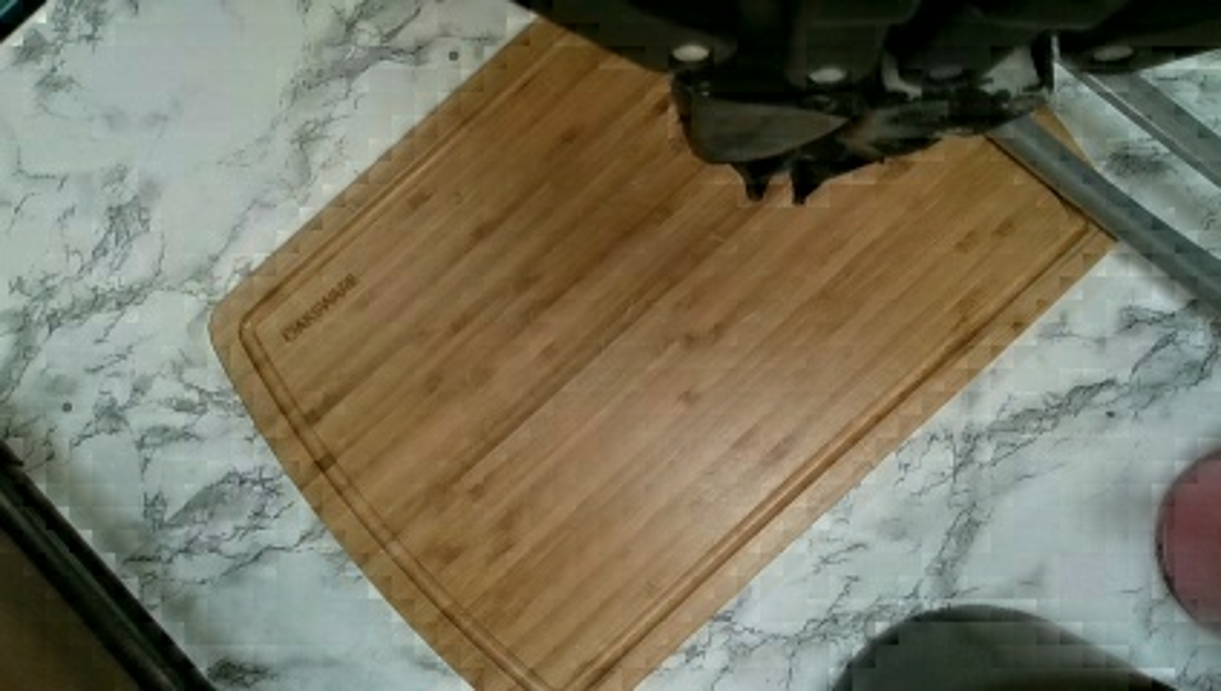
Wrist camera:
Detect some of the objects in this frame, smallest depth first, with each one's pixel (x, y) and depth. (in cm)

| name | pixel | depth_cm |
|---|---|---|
| gray metal bar | [1032, 145] | 44.2 |
| wooden cutting board | [545, 372] | 46.3 |

